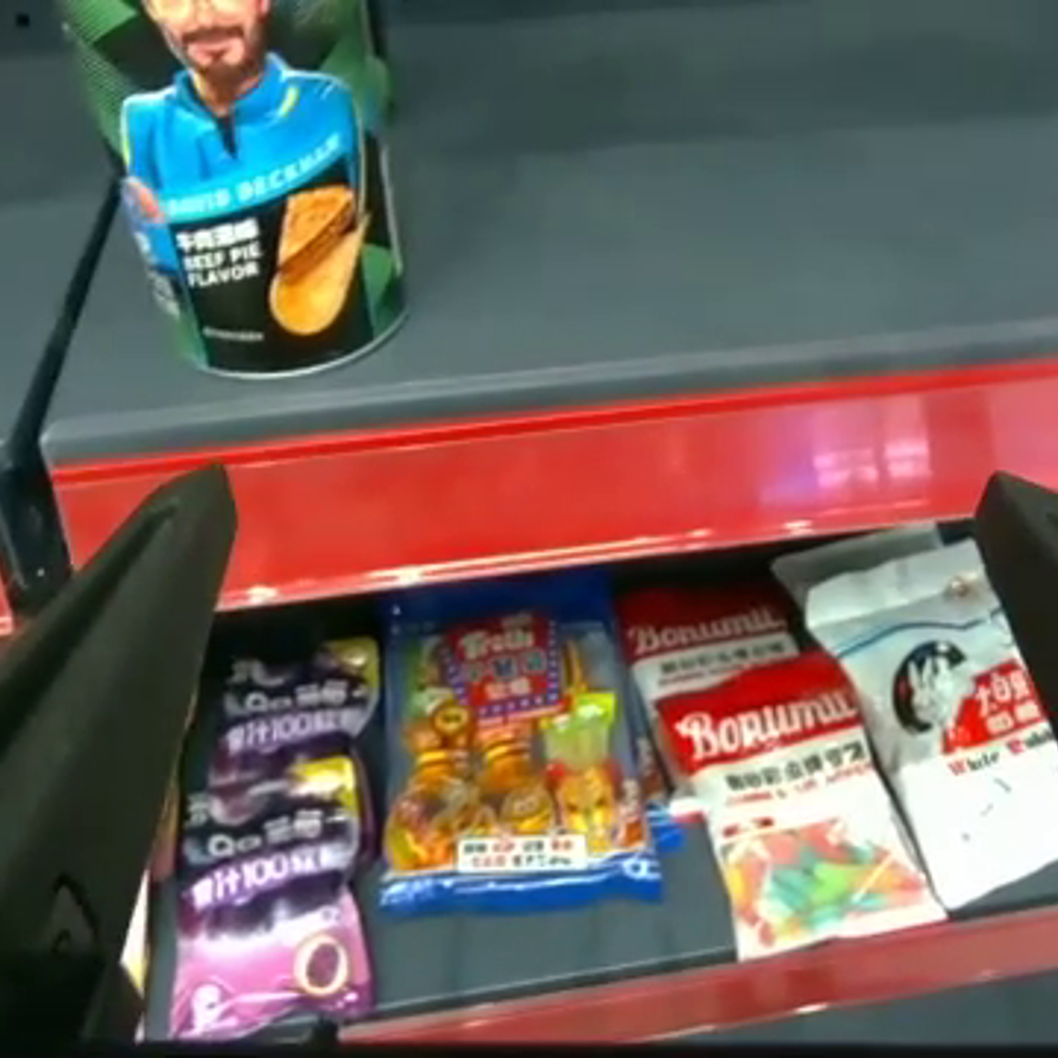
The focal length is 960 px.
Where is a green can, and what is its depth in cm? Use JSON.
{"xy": [236, 86], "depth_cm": 19.5}
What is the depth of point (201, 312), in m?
0.234
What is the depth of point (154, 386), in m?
0.243
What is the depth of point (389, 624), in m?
0.662
